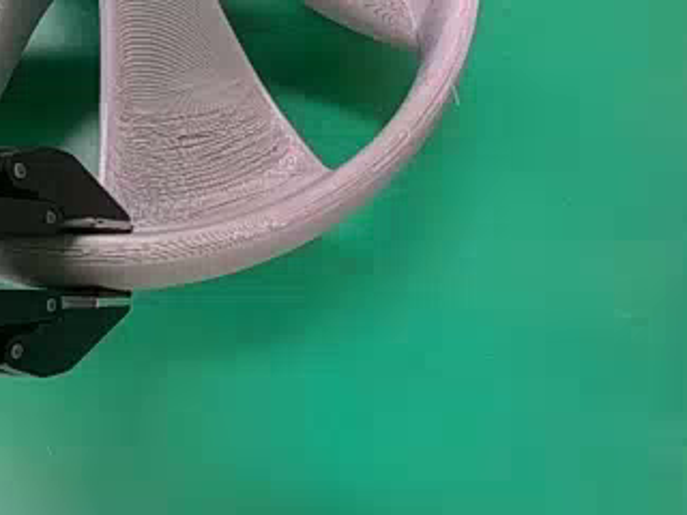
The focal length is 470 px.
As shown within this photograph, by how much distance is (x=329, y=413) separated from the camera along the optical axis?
0.288 m

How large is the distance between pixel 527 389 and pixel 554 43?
0.260 m

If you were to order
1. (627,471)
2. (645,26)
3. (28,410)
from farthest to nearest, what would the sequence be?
(645,26)
(627,471)
(28,410)

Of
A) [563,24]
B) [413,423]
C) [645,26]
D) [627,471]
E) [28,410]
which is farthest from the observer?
[645,26]

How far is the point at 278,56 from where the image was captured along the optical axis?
0.306 metres

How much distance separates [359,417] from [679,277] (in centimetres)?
27.8

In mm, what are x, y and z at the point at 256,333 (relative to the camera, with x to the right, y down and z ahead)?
(-53, 47, 281)

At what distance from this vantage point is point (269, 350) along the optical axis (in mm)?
282

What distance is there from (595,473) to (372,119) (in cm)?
29.2

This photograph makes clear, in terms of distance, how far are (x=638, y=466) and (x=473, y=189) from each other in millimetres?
233

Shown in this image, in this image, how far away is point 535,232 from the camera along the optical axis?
345 mm

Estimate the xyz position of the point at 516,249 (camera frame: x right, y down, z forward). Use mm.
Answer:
(123, -5, 339)

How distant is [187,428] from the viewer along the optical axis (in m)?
0.264

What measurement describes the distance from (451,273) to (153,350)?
19.8 centimetres

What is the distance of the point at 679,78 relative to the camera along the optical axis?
40.3 centimetres

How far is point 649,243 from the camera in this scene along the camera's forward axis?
0.372 metres

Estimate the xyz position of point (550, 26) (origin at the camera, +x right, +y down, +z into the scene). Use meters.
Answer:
(0.158, -0.177, 0.364)

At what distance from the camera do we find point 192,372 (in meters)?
0.268

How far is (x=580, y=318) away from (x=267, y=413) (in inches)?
9.25

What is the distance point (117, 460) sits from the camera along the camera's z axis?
0.251 meters

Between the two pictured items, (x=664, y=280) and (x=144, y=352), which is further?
(x=664, y=280)

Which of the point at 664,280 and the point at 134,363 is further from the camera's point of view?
the point at 664,280

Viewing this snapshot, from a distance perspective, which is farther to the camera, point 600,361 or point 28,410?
point 600,361
